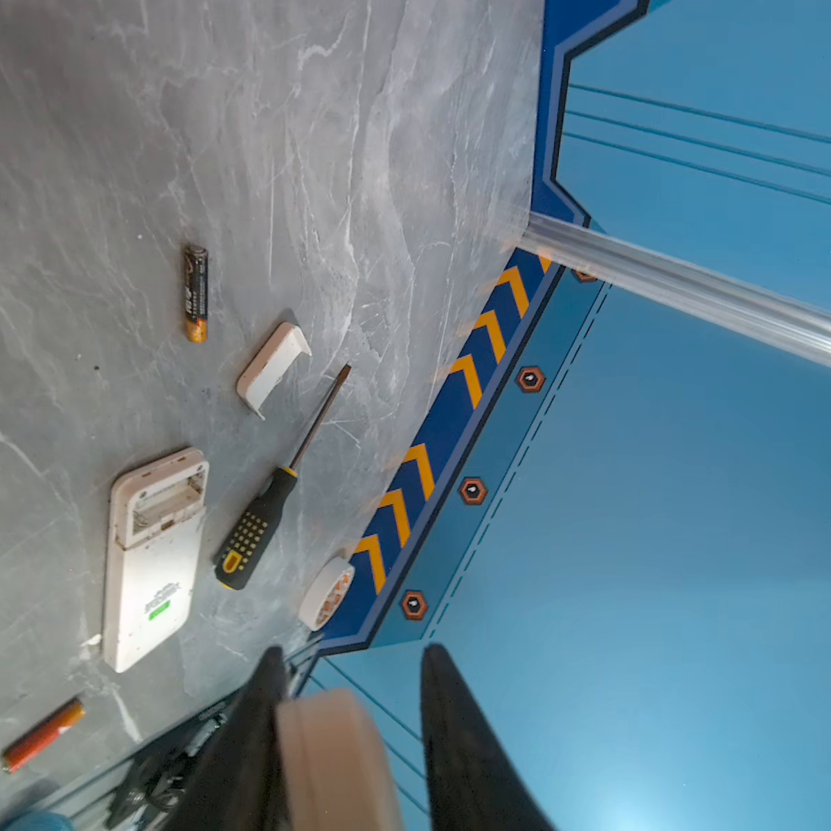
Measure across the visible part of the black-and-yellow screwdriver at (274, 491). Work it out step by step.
Real span: about 19.0 cm
Opposite edges: (222, 583), (346, 366)
Span in pixels = sqrt((346 - 222)^2 + (583 - 366)^2) = 250 px
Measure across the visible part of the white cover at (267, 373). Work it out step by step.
Real span: about 5.9 cm
Opposite edges: (246, 403), (300, 329)
Span in pixels = sqrt((300 - 246)^2 + (403 - 329)^2) = 92 px
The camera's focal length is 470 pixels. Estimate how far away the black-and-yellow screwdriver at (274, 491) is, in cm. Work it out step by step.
Distance from the camera = focal length * real span / span in pixels = 470 * 19.0 / 250 = 35.7 cm
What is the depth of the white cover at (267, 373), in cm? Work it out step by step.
Distance from the camera = focal length * real span / span in pixels = 470 * 5.9 / 92 = 30.1 cm
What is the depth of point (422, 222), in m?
0.409
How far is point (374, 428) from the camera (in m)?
0.541
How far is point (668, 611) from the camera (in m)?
0.648
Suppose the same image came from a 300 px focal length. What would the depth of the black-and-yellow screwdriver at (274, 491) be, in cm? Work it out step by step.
Distance from the camera = focal length * real span / span in pixels = 300 * 19.0 / 250 = 22.8 cm
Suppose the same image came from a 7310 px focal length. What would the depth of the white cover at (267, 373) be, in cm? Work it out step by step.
Distance from the camera = focal length * real span / span in pixels = 7310 * 5.9 / 92 = 468.8 cm
